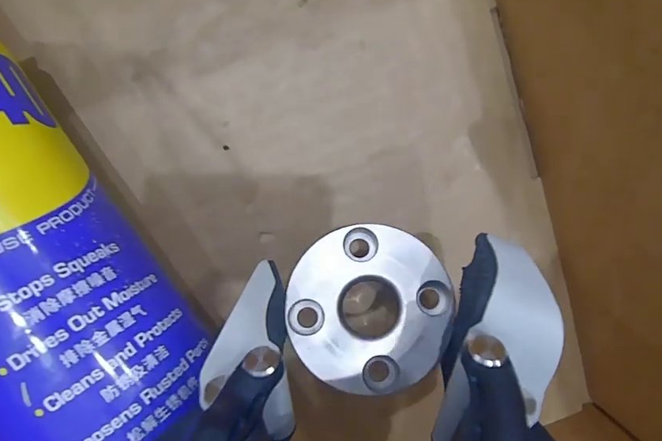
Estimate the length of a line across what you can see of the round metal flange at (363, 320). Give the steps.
True size ≈ 5.0 cm
Edges: (341, 389), (393, 227)
Size in the image = sqrt((393 - 341)^2 + (389 - 227)^2) = 170 px
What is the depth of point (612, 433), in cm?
15.5
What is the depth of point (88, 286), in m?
0.097
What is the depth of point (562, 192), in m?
0.134
